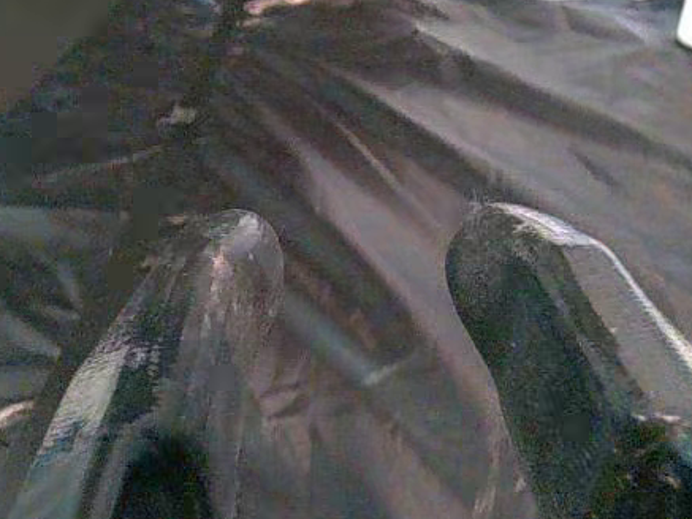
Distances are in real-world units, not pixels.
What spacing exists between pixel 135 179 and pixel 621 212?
0.250 metres

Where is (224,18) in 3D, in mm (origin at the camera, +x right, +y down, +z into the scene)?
(-96, -192, 493)

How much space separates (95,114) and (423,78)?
21.3 centimetres

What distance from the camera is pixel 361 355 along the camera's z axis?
0.819 feet

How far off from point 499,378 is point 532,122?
33.0cm

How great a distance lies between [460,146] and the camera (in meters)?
0.366

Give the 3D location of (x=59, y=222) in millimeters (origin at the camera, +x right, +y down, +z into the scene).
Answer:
(-137, -18, 302)

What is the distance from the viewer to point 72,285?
0.888ft

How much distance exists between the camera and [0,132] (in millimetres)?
356

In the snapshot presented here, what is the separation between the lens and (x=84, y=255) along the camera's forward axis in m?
0.286

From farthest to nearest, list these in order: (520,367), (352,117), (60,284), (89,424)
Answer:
(352,117) > (60,284) > (520,367) > (89,424)

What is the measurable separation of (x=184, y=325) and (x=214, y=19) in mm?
472

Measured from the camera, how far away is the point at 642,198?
0.340 m

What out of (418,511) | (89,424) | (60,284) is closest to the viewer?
(89,424)

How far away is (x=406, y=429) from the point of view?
0.227 meters

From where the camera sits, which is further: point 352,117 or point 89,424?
point 352,117

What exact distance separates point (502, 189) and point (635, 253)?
7.0 cm

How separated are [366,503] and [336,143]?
0.696ft

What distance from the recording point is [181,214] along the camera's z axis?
310mm

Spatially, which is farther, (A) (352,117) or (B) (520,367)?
(A) (352,117)

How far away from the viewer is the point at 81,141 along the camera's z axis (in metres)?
0.355

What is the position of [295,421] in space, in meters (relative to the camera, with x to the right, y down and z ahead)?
(-0.018, 0.056, 0.228)

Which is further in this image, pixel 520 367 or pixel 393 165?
pixel 393 165
